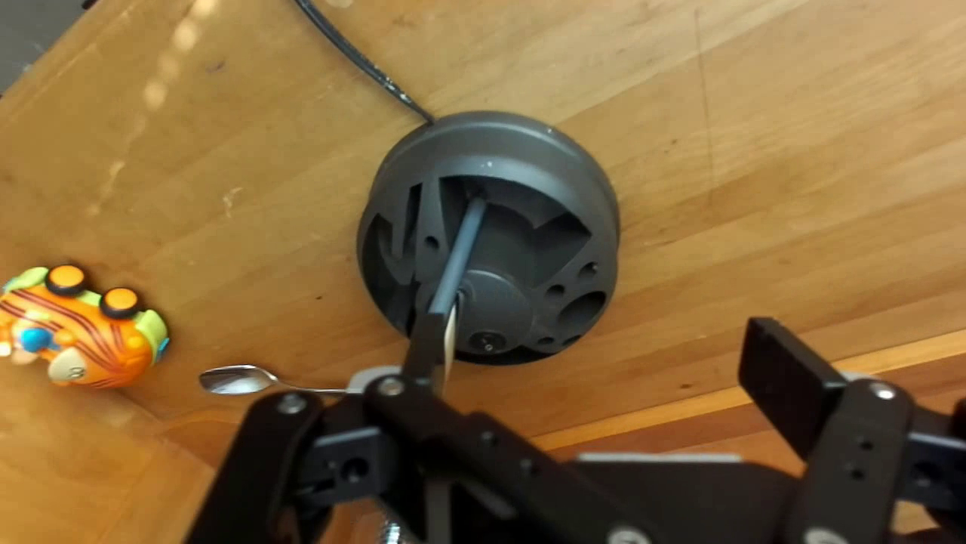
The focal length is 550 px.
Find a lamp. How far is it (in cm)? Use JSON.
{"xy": [502, 302], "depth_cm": 30.8}
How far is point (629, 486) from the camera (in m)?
0.090
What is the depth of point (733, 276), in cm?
38.8
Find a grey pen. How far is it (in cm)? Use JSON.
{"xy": [462, 253], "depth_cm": 29.0}
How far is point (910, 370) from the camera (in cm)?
40.5
